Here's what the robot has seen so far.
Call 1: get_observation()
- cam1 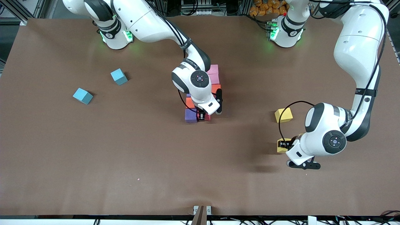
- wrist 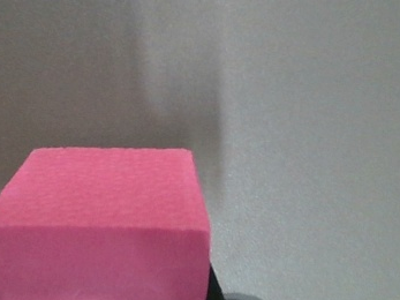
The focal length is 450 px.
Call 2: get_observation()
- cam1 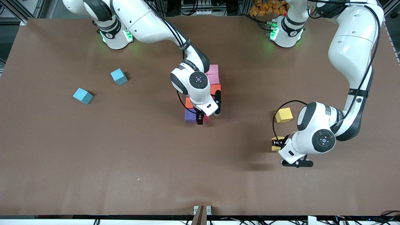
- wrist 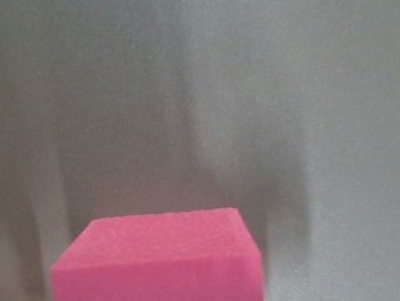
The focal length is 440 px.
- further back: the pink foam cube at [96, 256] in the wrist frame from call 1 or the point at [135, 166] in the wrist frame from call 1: The point at [135, 166] in the wrist frame from call 1.
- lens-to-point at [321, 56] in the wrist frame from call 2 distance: 18.1 centimetres.
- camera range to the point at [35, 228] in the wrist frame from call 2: 18.1 centimetres.
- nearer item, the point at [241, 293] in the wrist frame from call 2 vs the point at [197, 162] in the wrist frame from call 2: The point at [241, 293] in the wrist frame from call 2.
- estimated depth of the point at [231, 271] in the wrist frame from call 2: 11.4 centimetres.
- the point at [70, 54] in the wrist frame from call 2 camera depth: 17.9 centimetres.
